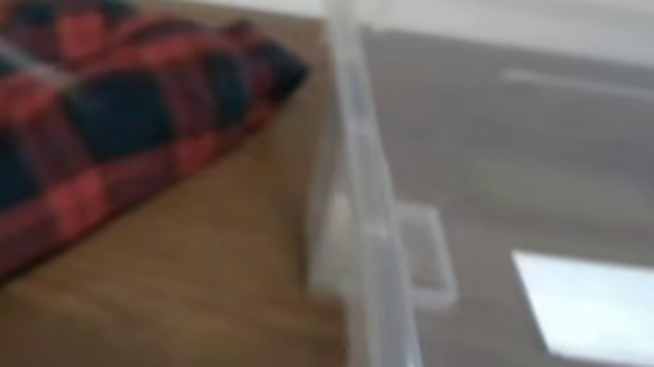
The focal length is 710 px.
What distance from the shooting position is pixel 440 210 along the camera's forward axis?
41.9 cm

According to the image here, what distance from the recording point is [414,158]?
409 millimetres

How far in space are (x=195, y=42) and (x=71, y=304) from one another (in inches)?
6.58

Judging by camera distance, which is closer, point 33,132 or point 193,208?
point 33,132

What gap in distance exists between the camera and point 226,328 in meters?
0.330

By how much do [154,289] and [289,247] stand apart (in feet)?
0.266

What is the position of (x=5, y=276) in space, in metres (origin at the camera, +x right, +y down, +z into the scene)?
(-0.152, 0.044, 0.314)

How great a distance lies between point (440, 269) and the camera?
0.381 meters

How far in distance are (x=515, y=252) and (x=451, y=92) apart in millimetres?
95

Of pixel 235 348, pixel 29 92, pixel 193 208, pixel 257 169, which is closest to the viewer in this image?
pixel 235 348

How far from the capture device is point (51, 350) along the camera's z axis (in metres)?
0.294

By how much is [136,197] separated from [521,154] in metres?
0.210

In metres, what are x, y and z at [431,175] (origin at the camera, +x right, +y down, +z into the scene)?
(0.057, -0.004, 0.417)

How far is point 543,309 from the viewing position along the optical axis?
0.378 meters

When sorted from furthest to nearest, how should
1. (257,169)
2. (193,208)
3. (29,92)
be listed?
(257,169)
(193,208)
(29,92)

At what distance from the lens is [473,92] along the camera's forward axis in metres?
0.386

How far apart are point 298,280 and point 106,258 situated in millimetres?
99

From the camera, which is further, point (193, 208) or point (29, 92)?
point (193, 208)

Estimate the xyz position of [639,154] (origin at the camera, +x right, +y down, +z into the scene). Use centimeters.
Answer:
(16.5, -1.5, 41.7)

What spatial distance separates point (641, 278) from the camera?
41.6cm

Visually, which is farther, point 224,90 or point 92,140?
point 224,90

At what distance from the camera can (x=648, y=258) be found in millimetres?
432

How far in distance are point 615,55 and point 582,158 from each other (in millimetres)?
60
